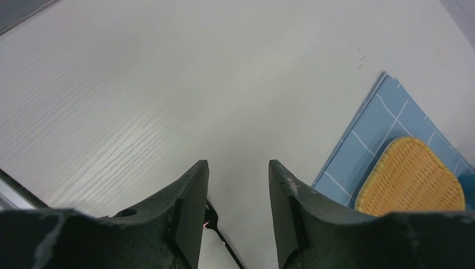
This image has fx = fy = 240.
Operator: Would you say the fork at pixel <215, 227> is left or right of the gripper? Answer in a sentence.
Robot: With the gripper as reference, the fork at pixel <215, 227> sits to the left.
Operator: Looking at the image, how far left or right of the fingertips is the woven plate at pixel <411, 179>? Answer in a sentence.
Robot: The arm's lateral step to align the jaws with the woven plate at pixel <411, 179> is 11.5 inches to the right.
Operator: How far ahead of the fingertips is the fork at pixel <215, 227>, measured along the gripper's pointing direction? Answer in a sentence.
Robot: The gripper's remaining advance to be level with the fork at pixel <215, 227> is 1.0 inches.
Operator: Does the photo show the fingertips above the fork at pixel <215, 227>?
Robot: Yes.
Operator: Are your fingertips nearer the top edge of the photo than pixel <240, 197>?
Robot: Yes.
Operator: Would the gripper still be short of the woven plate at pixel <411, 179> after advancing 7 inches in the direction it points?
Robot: no
